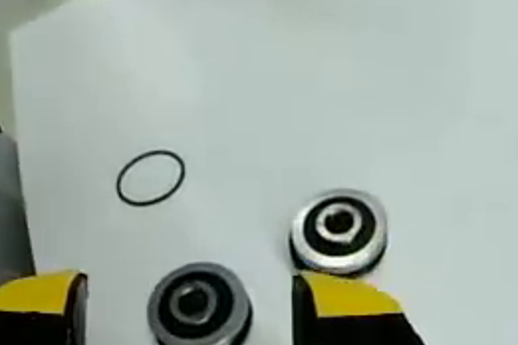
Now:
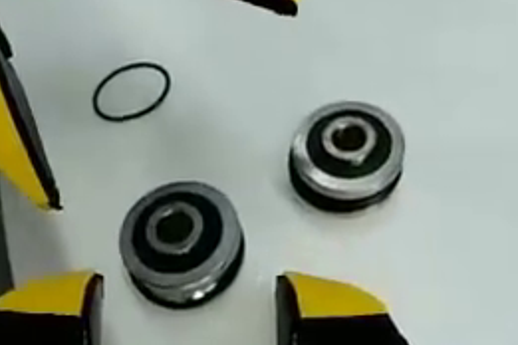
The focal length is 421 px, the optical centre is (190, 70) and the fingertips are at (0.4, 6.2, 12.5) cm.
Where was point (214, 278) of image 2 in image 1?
[228, 341]
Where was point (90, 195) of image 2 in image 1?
[118, 270]
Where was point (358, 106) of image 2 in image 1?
[346, 192]
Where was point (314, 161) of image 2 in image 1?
[310, 243]
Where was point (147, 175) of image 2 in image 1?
[168, 255]
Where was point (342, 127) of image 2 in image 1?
[333, 213]
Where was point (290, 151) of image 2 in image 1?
[290, 232]
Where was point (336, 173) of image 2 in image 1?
[329, 253]
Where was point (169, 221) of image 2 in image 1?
[189, 297]
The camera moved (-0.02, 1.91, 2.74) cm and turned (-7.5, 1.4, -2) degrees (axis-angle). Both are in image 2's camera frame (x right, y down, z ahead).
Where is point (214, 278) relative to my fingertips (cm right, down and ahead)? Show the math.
In image 1: (228, 341)
Lens distortion: too large to triangulate
Depth: about 11.9 cm
Right of the camera: about 0.7 cm
Down from the camera: about 6.5 cm
From the fingertips = (right, down, depth) - fingertips = (0.7, 6.5, 11.9) - (0.4, 6.2, 12.5) = (0.3, 0.3, -0.6) cm
Is that point where the fingertips would close? yes
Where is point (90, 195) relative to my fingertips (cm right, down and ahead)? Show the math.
In image 1: (118, 270)
Lens distortion: too large to triangulate
Depth: about 17.4 cm
Right of the camera: about -4.4 cm
Down from the camera: about 5.4 cm
From the fingertips = (right, down, depth) - fingertips = (-4.4, 5.4, 17.4) - (0.4, 6.2, 12.5) = (-4.8, -0.8, 4.9) cm
Is that point where the fingertips would close? no
